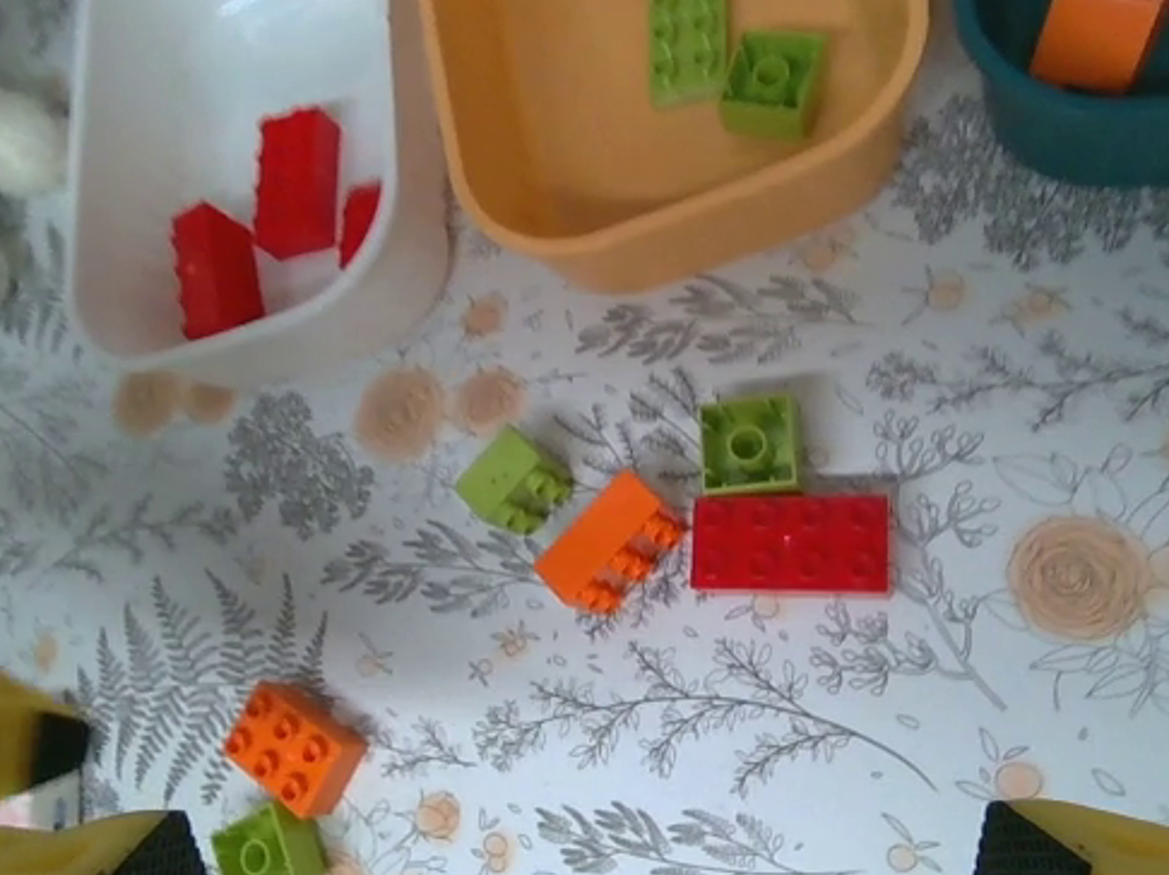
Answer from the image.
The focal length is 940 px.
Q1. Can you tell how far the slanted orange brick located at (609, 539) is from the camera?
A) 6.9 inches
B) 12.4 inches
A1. B)

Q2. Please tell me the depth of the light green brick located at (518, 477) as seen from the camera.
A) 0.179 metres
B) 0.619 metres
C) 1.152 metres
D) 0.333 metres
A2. D)

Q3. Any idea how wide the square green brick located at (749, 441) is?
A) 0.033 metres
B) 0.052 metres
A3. A)

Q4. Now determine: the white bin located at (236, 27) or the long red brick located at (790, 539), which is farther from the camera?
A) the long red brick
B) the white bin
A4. B)

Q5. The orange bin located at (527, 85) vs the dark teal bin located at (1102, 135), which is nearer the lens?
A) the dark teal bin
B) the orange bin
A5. A)

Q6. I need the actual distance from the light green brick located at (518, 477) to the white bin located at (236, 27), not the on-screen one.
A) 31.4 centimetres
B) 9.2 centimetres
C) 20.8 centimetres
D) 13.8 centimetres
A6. A)

